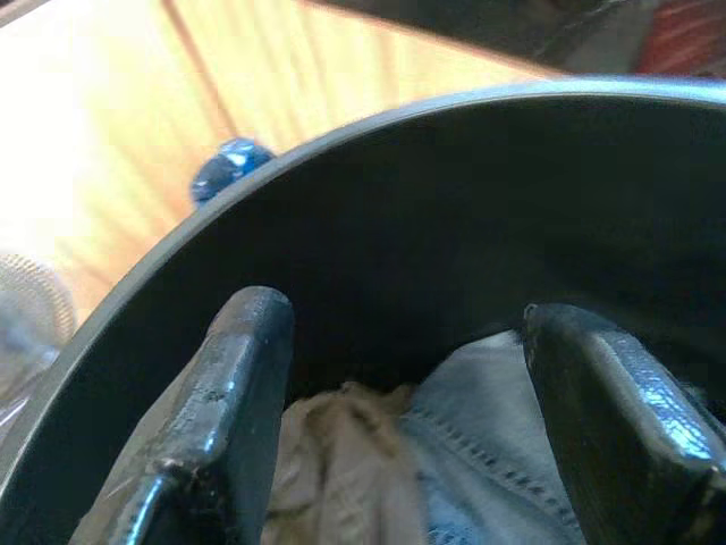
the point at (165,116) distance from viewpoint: 88.8 cm.
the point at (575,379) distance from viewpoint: 7.7 cm.
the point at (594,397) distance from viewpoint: 7.0 cm.
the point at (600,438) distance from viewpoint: 6.9 cm.
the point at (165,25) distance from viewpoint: 85.0 cm.
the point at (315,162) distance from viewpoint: 18.5 cm.
